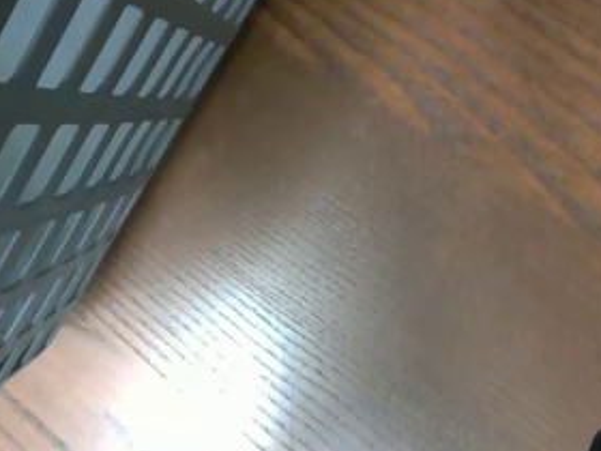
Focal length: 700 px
[request] depth of the spot at (505, 291)
Answer in a sentence.
[reply] The distance between the lens and the spot at (505, 291) is 33.3 centimeters.
[request] Determine whether the spot at (24, 157) is positioned at a distance of less than 7 centimeters from the camera. (Y/N)
[reply] N
[request] Farther one, the spot at (342, 370) or the spot at (209, 61)? Answer in a sentence.
[reply] Between the spot at (342, 370) and the spot at (209, 61), the object deeper in the scene is the spot at (342, 370).
[request] What's the depth of the spot at (226, 18) in this frame? Answer in a sentence.
[reply] The spot at (226, 18) is at a depth of 28.4 centimeters.
[request] what is distance between the spot at (505, 291) and the spot at (209, 61)
Answer in a sentence.
[reply] A straight line from the spot at (505, 291) to the spot at (209, 61) would be 17.2 centimeters long.
